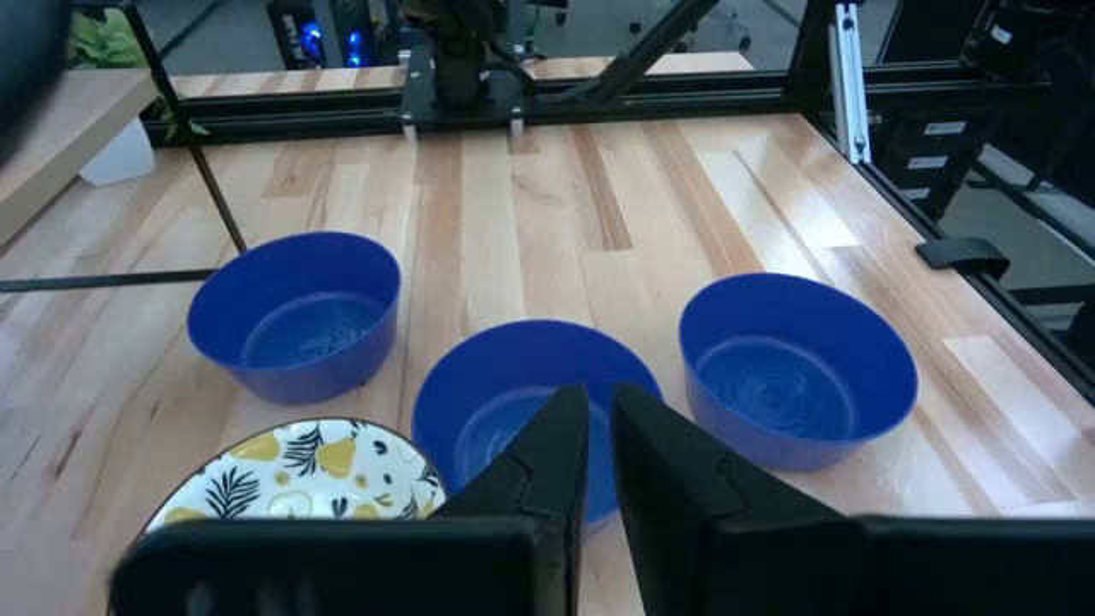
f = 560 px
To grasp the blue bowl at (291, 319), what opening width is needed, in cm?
I'd estimate 11.8 centimeters.
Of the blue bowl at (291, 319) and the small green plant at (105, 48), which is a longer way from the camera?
The small green plant lies farther out.
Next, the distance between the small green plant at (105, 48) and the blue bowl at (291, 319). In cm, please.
Around 29.7 centimeters.
